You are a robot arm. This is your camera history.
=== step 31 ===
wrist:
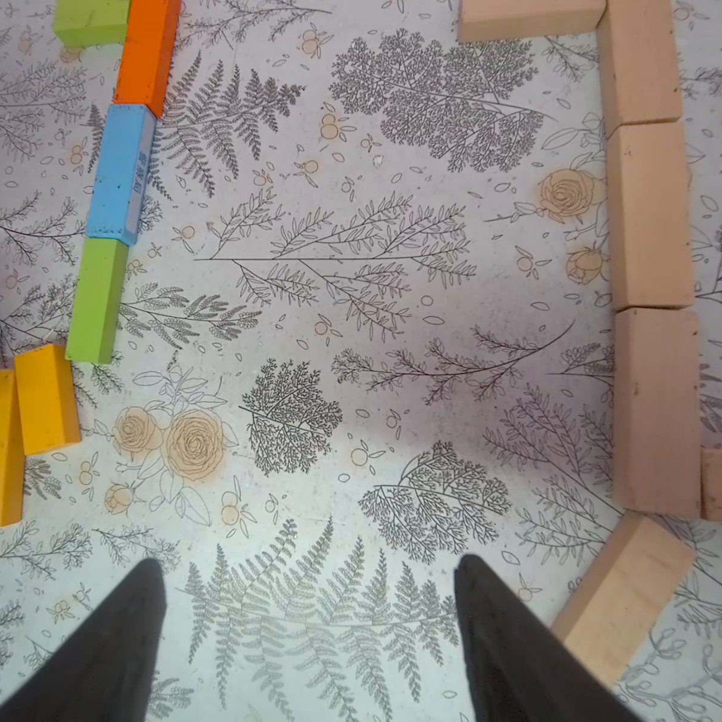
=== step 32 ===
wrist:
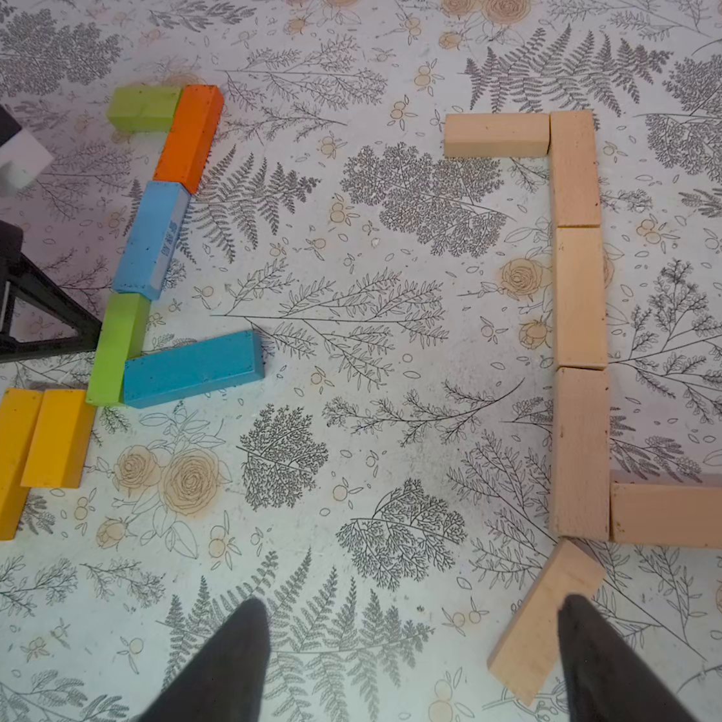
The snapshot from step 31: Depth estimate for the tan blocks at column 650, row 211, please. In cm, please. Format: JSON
{"answer_cm": 20.3}

